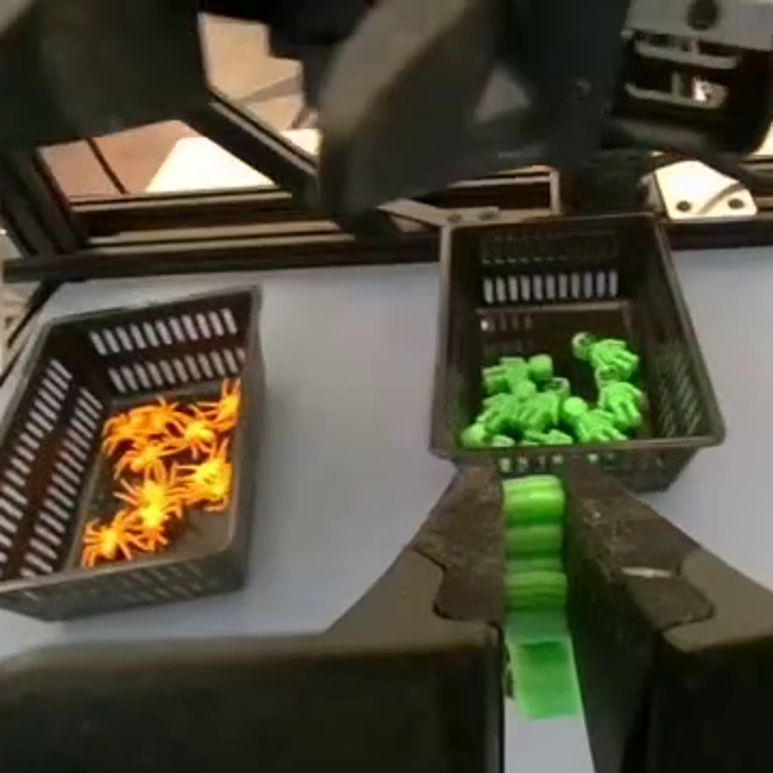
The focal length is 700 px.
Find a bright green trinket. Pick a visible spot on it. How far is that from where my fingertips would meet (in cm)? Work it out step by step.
Where the fingertips would meet: at (530, 501), depth ~ 10.9 cm
Bright green trinket: at (533, 613), depth ~ 9.2 cm
Ahead = object depth - fingertip depth = 9.2 - 10.9 = -1.7 cm
Right of the fingertips ~ -0.1 cm
Down from the fingertips ~ 1.2 cm
Distance = sqrt(ahead**2 + right**2 + down**2) = sqrt((-1.7)**2 + (-0.1)**2 + 1.2**2) = 2.1 cm
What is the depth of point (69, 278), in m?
0.457
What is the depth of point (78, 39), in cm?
9.3
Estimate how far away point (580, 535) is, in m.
0.083
